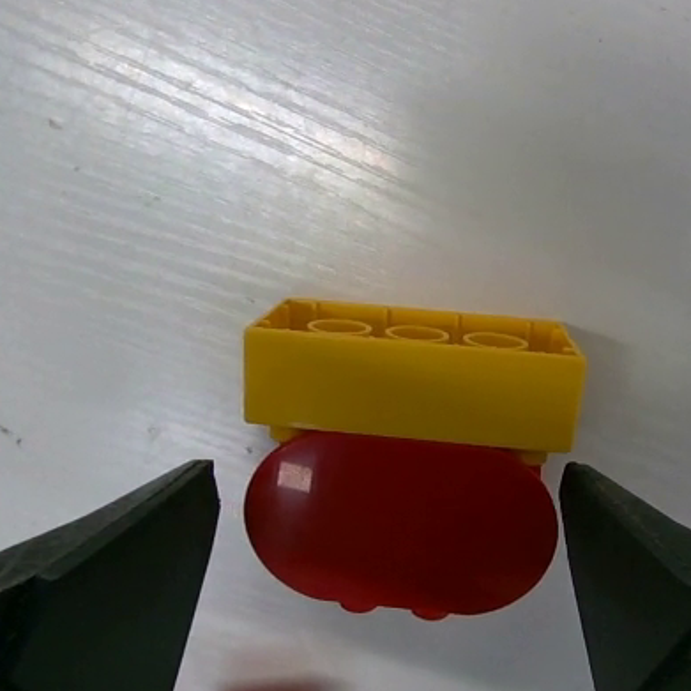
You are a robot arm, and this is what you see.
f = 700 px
- Relative to my fingertips, how far to the side is the rounded red lego at (435,529)? (Unit: centimeters) Roughly is fine. Return JSON. Use signs: + is right.
- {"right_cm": 1}
- Hey, is the yellow brick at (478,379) within 2 centimetres of your fingertips right now? Return JSON.
- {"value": false}
